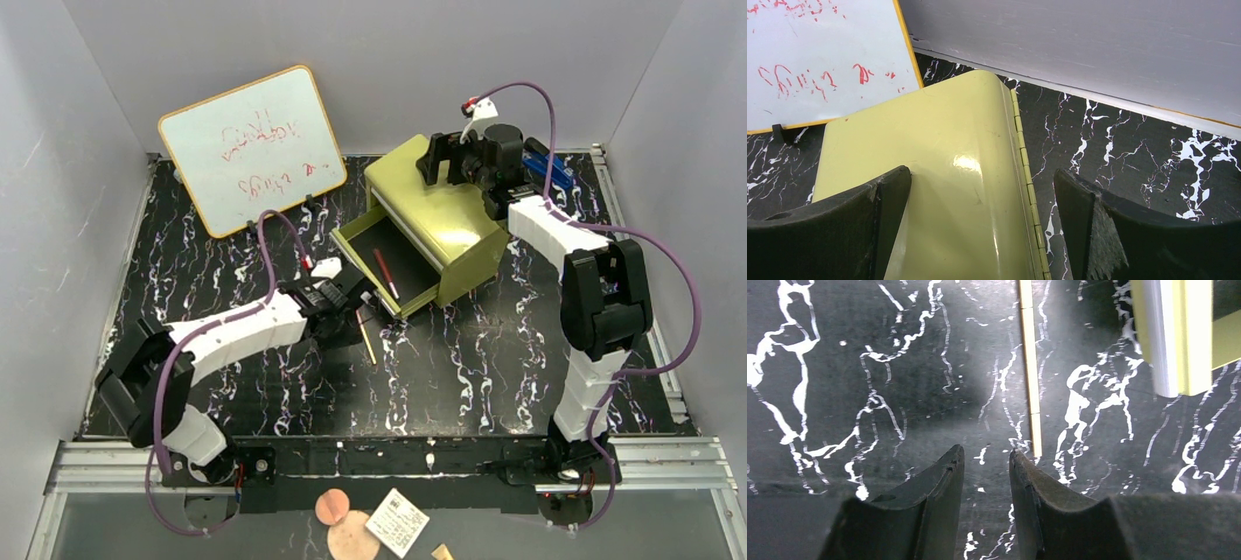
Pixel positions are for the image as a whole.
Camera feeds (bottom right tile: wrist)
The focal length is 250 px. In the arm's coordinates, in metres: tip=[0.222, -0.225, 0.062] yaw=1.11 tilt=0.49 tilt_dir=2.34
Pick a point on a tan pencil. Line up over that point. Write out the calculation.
Tan pencil: pixel (1030, 373)
Spot straight below the gripper: (975, 421)
Error right in the picture ≈ 0.039 m
Error up in the picture ≈ 0.036 m
Picture right, in the arm's axes = (cos(yaw), sin(yaw)) = (cos(1.11), sin(1.11)) = (0.445, 0.896)
Picture up, in the arm's axes = (-sin(yaw), cos(yaw)) = (-0.896, 0.445)
Move = error right * picture right + error up * picture up = 0.039 * (0.445, 0.896) + 0.036 * (-0.896, 0.445) = (-0.015, 0.051) m
Target = tip + move = (0.222, -0.225) + (-0.015, 0.051) = (0.207, -0.174) m
Distance to move = sqrt((-0.015)^2 + 0.051^2) = 0.053 m
Lined up to begin with (within 0.02 m)? 0.053 >= 0.02, so no
